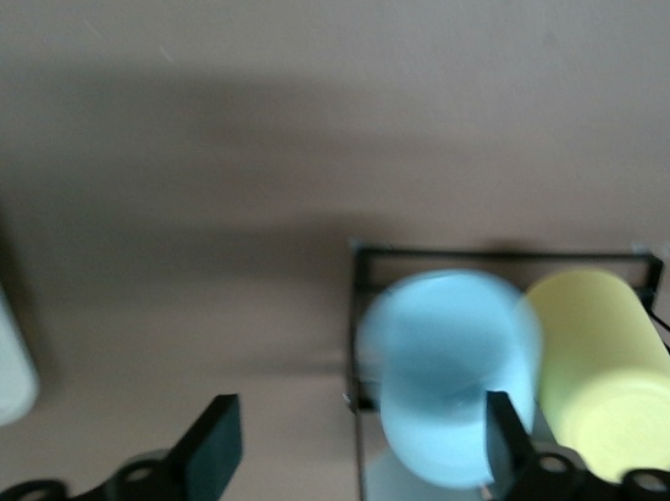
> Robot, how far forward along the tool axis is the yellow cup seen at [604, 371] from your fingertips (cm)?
3.7
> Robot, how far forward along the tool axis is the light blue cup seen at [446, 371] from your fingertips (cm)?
3.2
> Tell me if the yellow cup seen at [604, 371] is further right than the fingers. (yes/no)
Yes.
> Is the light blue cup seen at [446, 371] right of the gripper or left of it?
right
